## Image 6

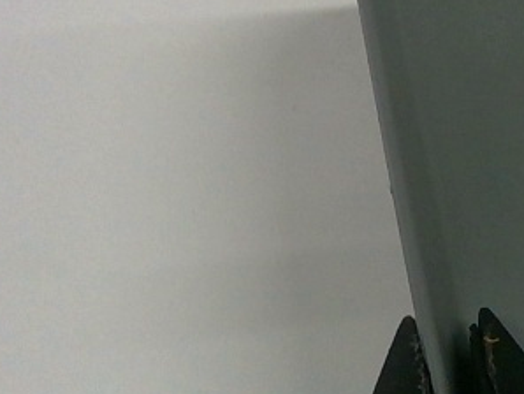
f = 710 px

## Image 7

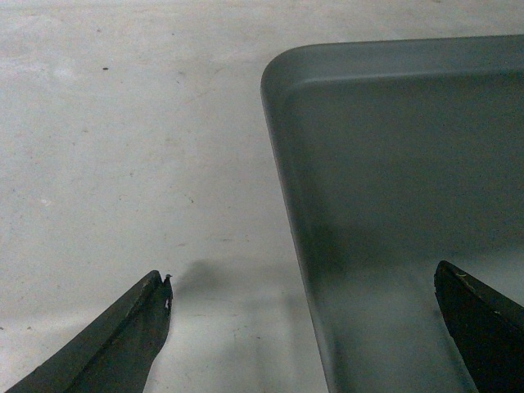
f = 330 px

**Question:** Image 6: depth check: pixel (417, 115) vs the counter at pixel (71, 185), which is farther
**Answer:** The counter at pixel (71, 185)

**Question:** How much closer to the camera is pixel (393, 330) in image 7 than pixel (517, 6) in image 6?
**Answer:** 33 mm

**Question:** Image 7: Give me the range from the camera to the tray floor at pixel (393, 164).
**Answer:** 141 mm

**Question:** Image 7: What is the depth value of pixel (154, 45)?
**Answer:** 190 mm

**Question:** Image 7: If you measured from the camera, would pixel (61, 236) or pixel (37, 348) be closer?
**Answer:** Pixel (37, 348)

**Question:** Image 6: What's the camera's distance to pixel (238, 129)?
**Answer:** 197 mm

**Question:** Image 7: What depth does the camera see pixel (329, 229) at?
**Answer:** 119 mm

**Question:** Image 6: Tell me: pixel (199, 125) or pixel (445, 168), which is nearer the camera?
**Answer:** Pixel (445, 168)

